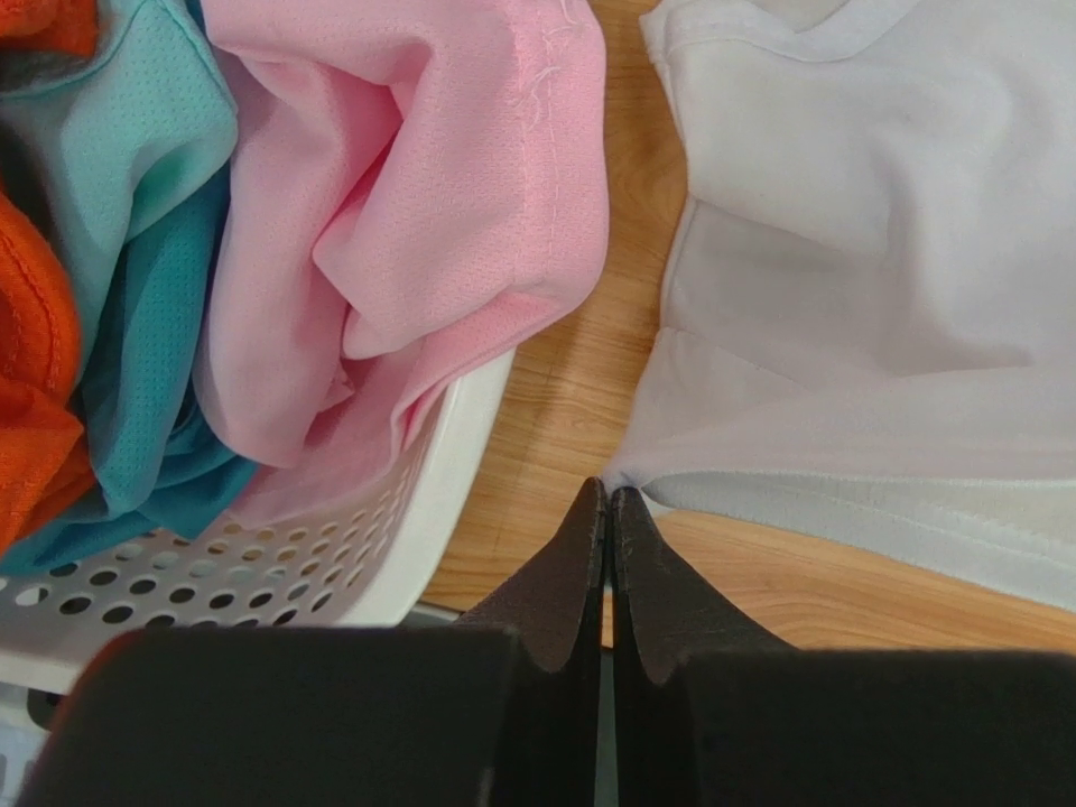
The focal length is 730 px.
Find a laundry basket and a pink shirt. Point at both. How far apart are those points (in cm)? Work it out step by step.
Laundry basket: pixel (336, 567), depth ≈ 20.6 cm
Pink shirt: pixel (416, 231), depth ≈ 12.9 cm
Offset in the image plane ≈ 8.8 cm
Depth offset = 20.6 - 12.9 = 7.7 cm
Distance = sqrt(offset in the image plane^2 + depth offset^2) = sqrt(8.8^2 + 7.7^2) = 11.7 cm
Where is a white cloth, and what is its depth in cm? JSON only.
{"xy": [984, 373], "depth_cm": 21.7}
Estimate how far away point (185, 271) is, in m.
0.16
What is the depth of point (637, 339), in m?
0.25
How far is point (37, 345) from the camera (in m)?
0.14
